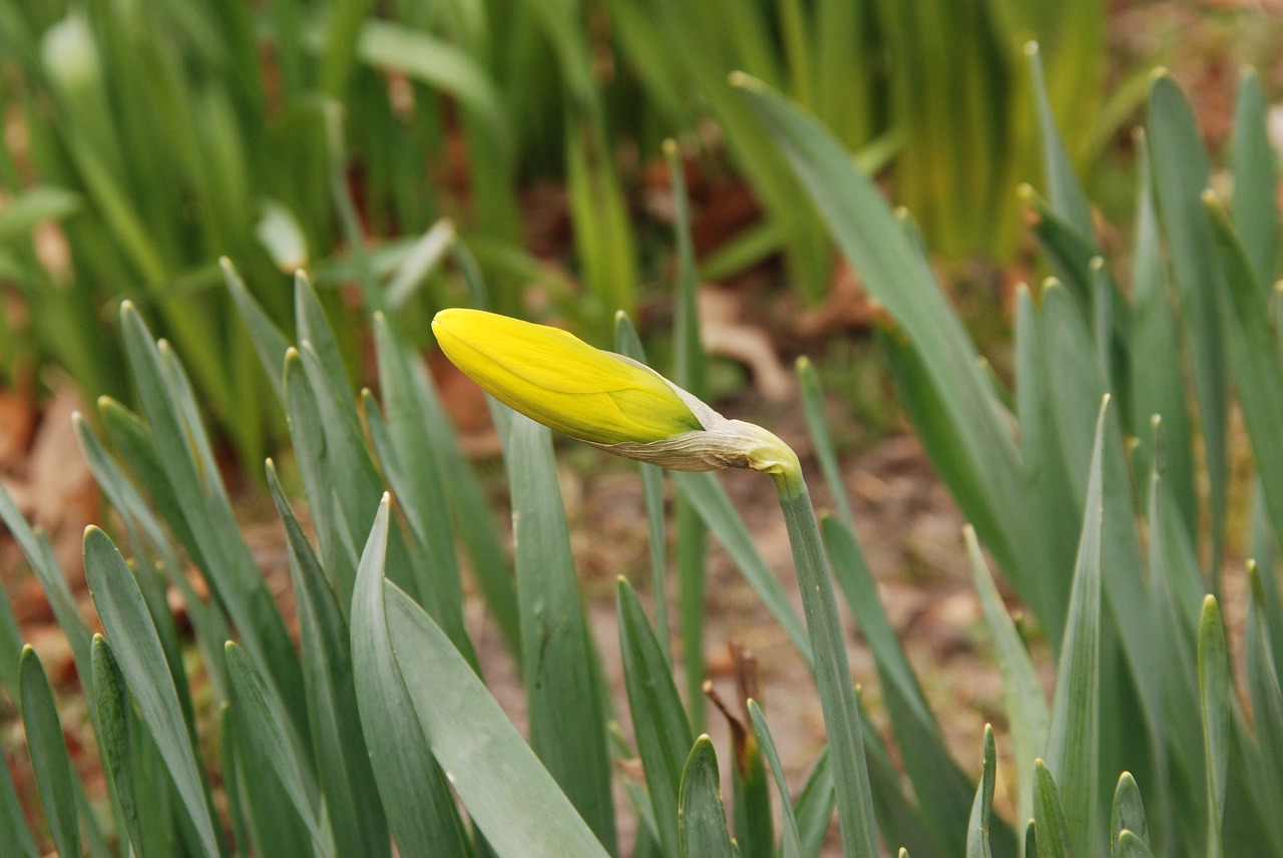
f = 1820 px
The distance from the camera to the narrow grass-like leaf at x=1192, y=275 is 42.9 cm.
